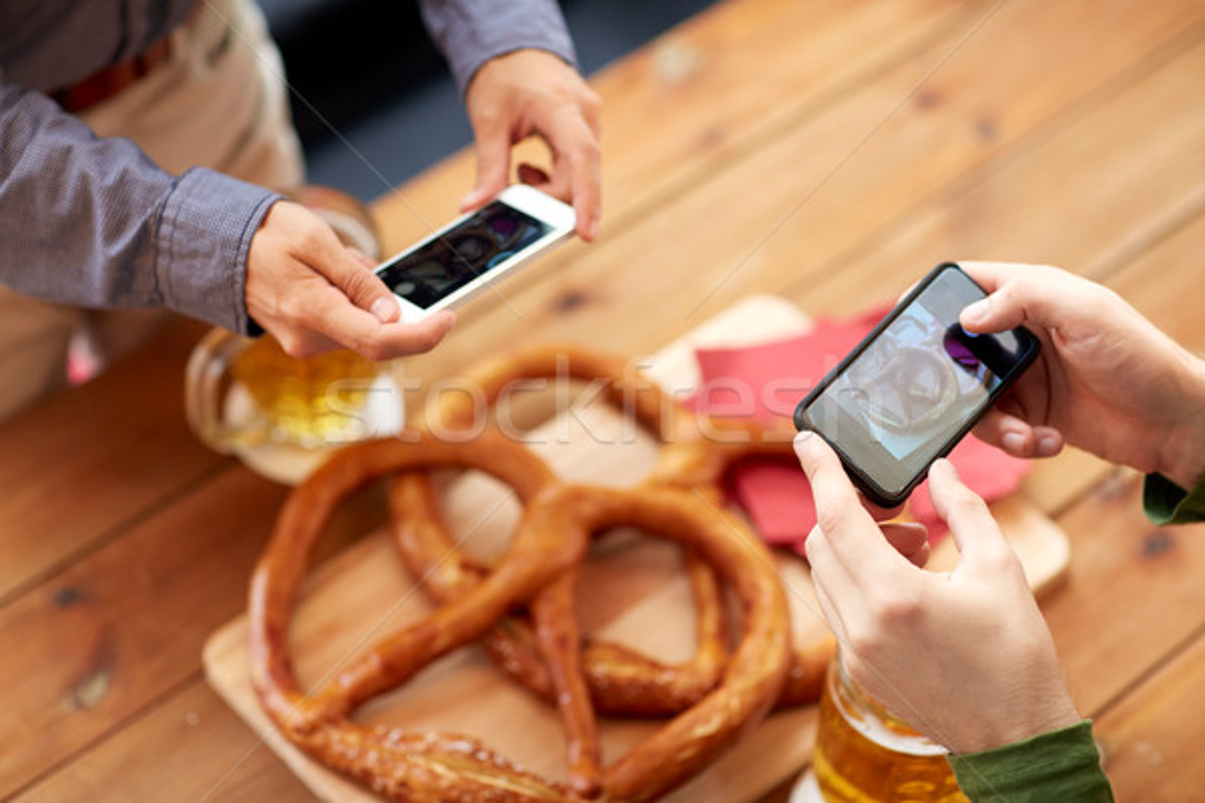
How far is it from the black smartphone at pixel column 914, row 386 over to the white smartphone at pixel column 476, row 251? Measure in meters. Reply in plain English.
Around 0.241 metres, point to point.
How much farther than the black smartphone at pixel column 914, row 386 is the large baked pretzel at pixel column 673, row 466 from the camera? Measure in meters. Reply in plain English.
Around 0.138 metres, I think.
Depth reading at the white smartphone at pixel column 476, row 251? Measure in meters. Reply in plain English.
The white smartphone at pixel column 476, row 251 sits about 0.949 metres away.
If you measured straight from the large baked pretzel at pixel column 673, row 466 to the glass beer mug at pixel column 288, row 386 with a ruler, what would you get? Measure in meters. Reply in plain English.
I get 0.222 metres.
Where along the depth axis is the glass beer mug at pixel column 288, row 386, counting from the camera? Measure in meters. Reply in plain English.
Maybe 1.023 metres.
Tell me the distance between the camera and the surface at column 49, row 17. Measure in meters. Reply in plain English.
0.984 metres.
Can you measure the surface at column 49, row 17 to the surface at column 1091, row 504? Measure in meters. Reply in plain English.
Looks like 0.633 metres.
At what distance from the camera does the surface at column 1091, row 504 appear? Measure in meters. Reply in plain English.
The surface at column 1091, row 504 sits about 1.022 metres away.
